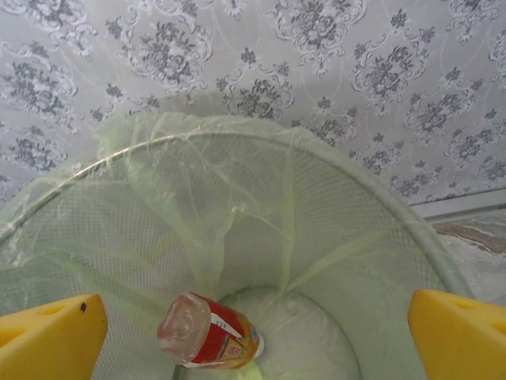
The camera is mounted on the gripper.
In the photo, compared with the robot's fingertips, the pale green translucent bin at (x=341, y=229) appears higher.
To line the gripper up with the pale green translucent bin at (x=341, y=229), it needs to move 2.1 in right.
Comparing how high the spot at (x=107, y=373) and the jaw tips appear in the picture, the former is lower.
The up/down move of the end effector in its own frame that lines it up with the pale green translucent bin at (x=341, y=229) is 1.2 in down.
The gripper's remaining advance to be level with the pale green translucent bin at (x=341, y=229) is 3.6 in.
